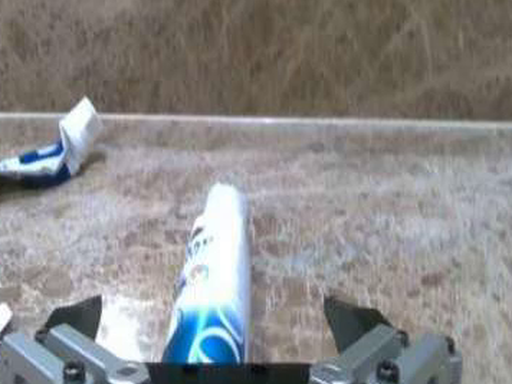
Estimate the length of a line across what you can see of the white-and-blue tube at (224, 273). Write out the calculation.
Actual span ≈ 3.4 cm
Opposite edges: (180, 272), (249, 274)
Span in pixels = √((249 - 180)² + (274 - 272)²) = 69 px
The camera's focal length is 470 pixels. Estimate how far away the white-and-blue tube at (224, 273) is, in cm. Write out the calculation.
Distance = focal length × actual span / span in pixels = 470 × 3.4 / 69 = 23.2 cm
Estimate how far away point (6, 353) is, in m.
0.141
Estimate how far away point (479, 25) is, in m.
0.370
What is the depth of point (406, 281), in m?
0.264
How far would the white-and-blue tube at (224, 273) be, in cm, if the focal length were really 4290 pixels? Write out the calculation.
Distance = focal length × actual span / span in pixels = 4290 × 3.4 / 69 = 211.4 cm
